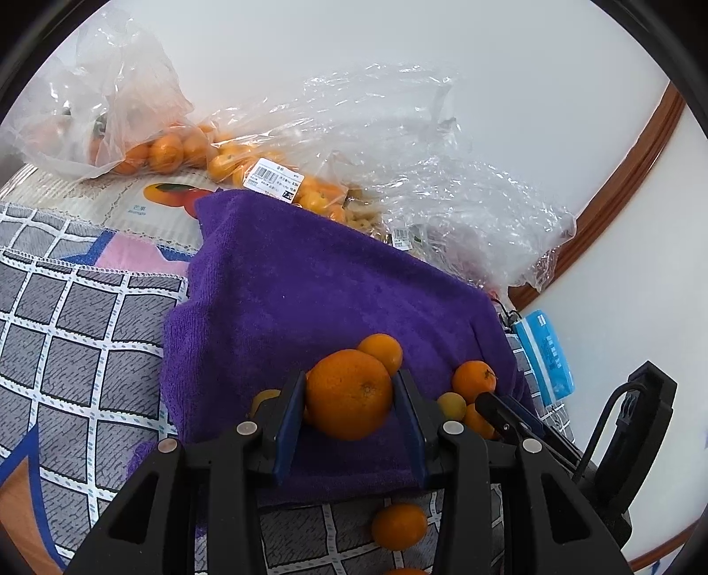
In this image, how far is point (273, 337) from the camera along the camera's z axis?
16.7cm

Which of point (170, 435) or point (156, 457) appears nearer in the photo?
point (156, 457)

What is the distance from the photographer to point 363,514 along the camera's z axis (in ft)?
0.41

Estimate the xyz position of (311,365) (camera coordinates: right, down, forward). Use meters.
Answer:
(-0.024, 0.037, 0.171)

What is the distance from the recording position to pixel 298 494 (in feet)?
0.29

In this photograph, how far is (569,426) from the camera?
1.153ft

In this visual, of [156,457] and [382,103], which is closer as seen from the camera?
[156,457]

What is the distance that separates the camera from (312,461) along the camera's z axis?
0.425ft

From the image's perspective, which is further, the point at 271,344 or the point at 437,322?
the point at 437,322

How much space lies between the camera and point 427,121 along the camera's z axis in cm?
24.7

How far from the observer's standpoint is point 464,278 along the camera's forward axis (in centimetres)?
35.2

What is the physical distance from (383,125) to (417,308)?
209mm

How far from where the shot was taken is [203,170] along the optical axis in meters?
0.24

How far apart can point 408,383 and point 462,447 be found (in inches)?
1.54

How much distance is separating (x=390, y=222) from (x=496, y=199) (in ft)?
0.43

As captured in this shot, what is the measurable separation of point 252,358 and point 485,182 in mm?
297

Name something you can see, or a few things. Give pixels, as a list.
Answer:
- checked cloth (71, 327)

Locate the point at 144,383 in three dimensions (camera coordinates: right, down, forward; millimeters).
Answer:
(-101, 37, 102)
